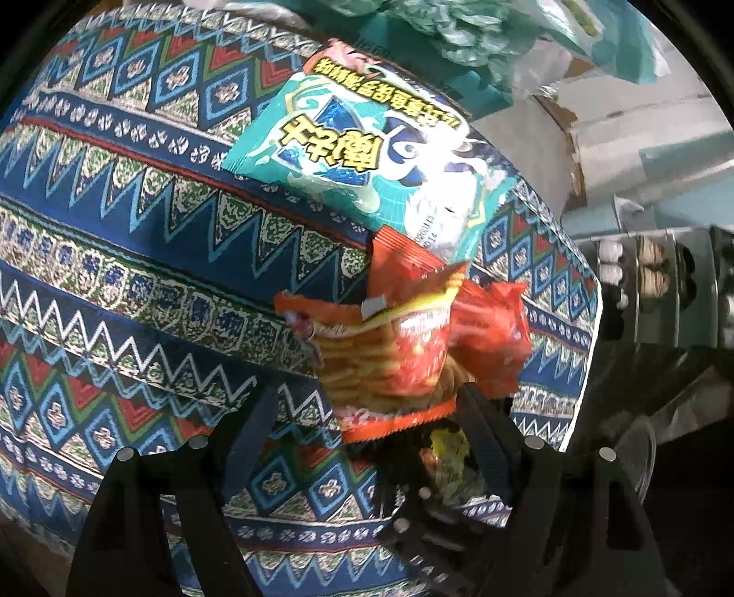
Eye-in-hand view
### depth of the spot at pixel [368, 537]
In centimeters, please.
~16.1 cm.

### Compute the depth of the spot at pixel [416, 277] in camera coordinates. In centimeters, please.
~15.0 cm.

### I want to know how far the spot at pixel [333, 469] is from the camera. In centimeters, please.
~15.6 cm.

### How far does the spot at pixel [439, 250] lie from the point of view of this shot in centimeters?
~15.7 cm.

### Work out how far the spot at pixel [440, 329] is from the camera's viewpoint. In centimeters, please.
~10.0 cm.

### How far is the spot at pixel [416, 277] away from the spot at pixel [333, 469] in centimeters?
~12.7 cm.

### Is the spot at pixel [339, 428] nearer the camera than the spot at pixel [353, 71], or is it the reverse?
The spot at pixel [353, 71].

### Tell me the distance between the spot at pixel [439, 250] and the spot at pixel [353, 71]. In centimeters, please.
~11.5 cm.

